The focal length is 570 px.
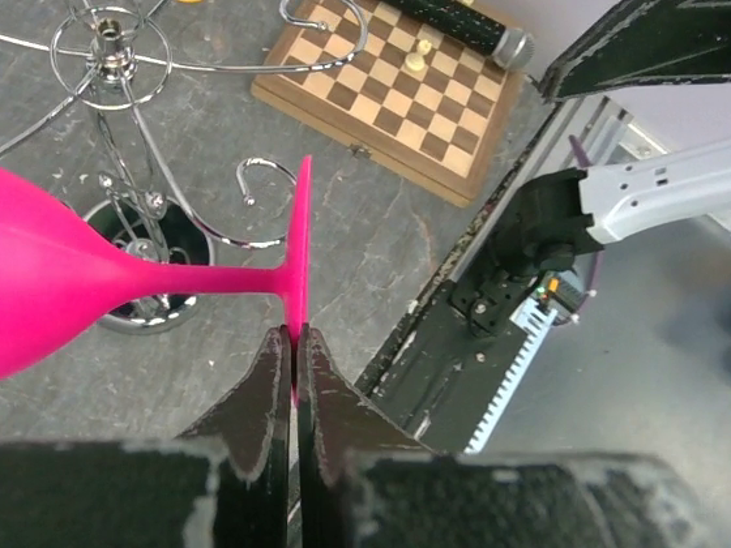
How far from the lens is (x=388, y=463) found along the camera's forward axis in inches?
1.33

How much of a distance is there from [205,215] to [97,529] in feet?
1.908

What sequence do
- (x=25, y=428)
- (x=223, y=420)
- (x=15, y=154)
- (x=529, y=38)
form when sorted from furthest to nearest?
(x=529, y=38) > (x=15, y=154) > (x=25, y=428) > (x=223, y=420)

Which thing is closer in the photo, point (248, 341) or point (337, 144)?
point (248, 341)

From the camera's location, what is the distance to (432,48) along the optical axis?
28.27 inches

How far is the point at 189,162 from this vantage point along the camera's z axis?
596 mm

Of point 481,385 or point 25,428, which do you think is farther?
point 481,385

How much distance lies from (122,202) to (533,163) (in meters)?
0.502

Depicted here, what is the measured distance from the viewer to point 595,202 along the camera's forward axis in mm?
538

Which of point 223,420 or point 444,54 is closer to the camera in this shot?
point 223,420

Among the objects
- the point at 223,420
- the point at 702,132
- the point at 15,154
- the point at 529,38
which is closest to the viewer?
the point at 223,420

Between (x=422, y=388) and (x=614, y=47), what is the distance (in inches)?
18.88

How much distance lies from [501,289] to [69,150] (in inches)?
19.41

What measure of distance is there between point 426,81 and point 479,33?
0.295 ft

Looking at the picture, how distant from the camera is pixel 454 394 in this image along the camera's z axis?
2.010 feet

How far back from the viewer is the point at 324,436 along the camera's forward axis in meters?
0.080

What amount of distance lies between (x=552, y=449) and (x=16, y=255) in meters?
0.603

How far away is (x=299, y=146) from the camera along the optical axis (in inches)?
25.41

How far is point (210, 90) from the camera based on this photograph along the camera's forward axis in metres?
0.630

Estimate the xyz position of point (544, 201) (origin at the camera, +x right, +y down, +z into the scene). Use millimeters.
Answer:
(171, -70, 568)

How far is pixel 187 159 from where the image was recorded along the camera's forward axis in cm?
59.7

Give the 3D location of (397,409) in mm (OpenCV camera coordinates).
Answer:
(31, 139, 589)

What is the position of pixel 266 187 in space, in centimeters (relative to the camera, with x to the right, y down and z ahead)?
(-11.0, -9.6, 61.7)
